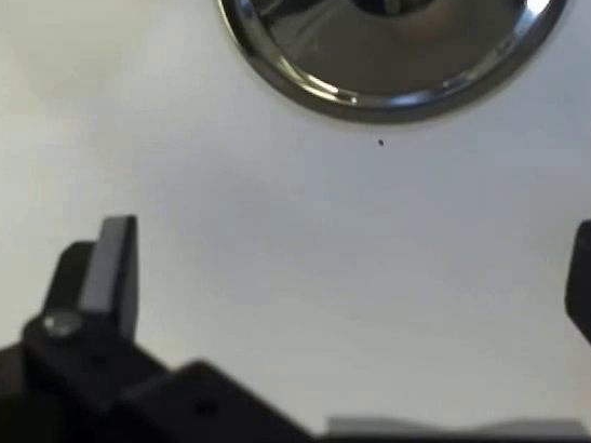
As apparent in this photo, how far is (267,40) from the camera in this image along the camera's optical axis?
227 millimetres

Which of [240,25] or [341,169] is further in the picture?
[341,169]

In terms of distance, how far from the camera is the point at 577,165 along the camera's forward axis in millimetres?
250

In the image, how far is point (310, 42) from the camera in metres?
0.228

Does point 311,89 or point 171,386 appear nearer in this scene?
point 171,386

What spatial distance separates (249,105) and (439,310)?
0.094 m

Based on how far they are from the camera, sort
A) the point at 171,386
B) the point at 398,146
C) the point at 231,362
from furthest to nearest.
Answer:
the point at 231,362 → the point at 398,146 → the point at 171,386

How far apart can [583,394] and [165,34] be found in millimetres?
184

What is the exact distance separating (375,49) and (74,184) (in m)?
0.104

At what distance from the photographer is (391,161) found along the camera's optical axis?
248 mm

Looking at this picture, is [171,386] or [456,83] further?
[456,83]

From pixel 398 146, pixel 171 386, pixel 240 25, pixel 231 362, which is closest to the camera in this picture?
pixel 171 386

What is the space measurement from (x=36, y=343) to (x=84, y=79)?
0.142m

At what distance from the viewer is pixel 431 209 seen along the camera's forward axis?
0.255 m

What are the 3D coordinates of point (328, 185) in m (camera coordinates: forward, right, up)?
(0.252, 0.010, 0.012)

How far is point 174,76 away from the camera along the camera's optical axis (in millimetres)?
236

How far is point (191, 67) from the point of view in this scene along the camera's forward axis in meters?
0.235

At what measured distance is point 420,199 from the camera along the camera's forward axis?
254mm

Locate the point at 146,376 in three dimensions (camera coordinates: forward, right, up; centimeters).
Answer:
(10.3, -2.0, -2.0)

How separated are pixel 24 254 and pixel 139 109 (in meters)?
0.067

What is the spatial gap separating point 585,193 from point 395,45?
0.250 feet

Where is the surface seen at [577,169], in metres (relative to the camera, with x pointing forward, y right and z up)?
(0.250, 0.084, 0.016)

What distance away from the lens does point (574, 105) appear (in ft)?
0.793
